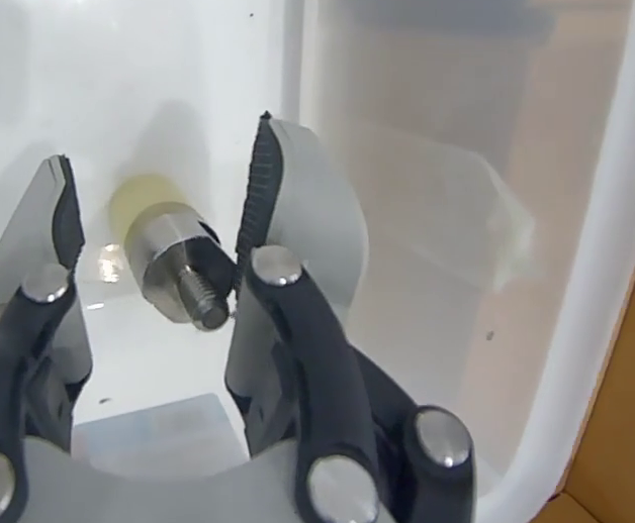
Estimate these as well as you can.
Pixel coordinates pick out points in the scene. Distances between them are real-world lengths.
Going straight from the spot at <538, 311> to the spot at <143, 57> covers 4.6 inches.
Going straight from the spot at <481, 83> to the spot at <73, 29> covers 4.1 inches.
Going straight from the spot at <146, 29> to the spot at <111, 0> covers 0.5 inches.
